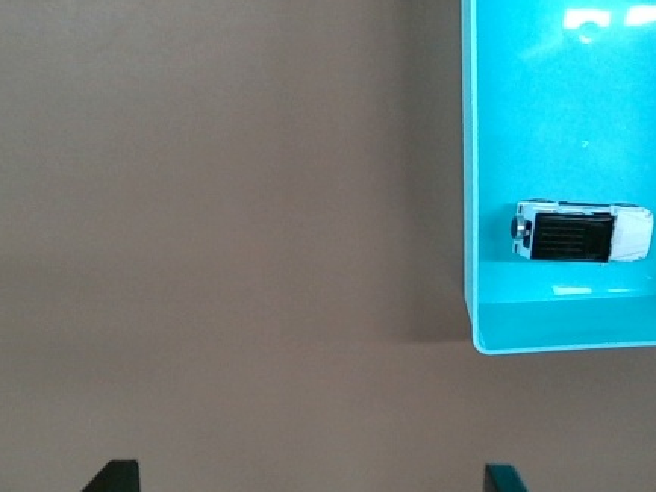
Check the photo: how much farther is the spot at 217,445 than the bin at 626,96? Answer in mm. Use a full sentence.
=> From the viewpoint, the spot at 217,445 is farther than the bin at 626,96 by approximately 102 mm.
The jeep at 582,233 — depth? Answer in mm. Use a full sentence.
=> The jeep at 582,233 sits 500 mm from the camera.
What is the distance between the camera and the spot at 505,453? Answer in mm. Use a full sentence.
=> Along the camera's viewing axis, the spot at 505,453 is 607 mm out.
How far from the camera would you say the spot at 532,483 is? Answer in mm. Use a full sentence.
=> The spot at 532,483 has a depth from the camera of 613 mm.
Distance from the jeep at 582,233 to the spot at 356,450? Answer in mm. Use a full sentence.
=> The spot at 356,450 and the jeep at 582,233 sit about 320 mm from each other.
